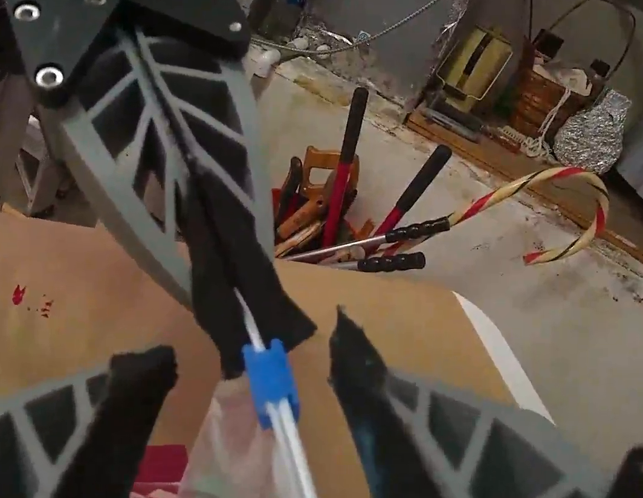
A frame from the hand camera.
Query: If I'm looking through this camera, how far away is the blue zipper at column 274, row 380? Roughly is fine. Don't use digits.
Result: twelve centimetres
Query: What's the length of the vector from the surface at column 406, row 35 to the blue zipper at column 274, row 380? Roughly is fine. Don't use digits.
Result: one hundred thirty-six centimetres
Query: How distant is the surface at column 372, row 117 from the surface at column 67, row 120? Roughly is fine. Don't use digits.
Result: one hundred sixteen centimetres
